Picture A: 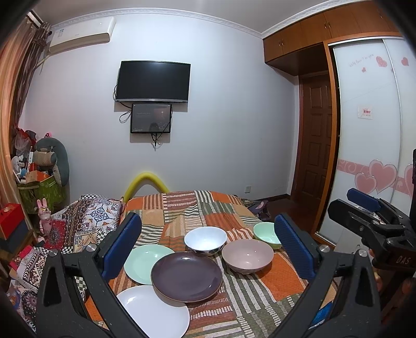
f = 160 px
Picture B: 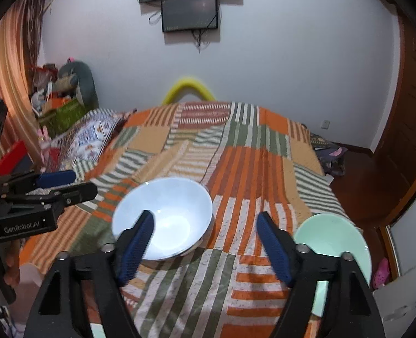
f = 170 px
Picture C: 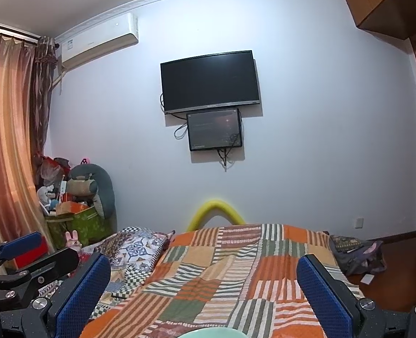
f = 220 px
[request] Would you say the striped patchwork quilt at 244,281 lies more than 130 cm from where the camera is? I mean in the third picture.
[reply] No
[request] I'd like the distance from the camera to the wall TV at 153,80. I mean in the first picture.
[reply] Close to 131 cm.
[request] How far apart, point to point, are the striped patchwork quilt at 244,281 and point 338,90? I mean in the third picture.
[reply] Around 166 cm, point to point.
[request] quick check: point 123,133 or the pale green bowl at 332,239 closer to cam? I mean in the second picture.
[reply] The pale green bowl at 332,239 is closer to the camera.
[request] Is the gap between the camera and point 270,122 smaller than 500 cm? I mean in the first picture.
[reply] Yes
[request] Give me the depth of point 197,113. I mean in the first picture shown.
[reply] I'd estimate 162 cm.
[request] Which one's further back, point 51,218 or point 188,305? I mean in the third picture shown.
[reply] It's point 51,218.
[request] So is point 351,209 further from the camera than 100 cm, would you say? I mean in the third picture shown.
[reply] Yes
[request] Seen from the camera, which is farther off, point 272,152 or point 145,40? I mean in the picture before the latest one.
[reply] Point 145,40 is the more distant one.
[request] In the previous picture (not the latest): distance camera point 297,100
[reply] Point 297,100 sits about 122 cm away.
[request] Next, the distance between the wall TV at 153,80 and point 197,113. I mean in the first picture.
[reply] Approximately 58 cm.
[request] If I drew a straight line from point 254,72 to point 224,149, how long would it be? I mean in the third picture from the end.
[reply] It's about 112 cm.
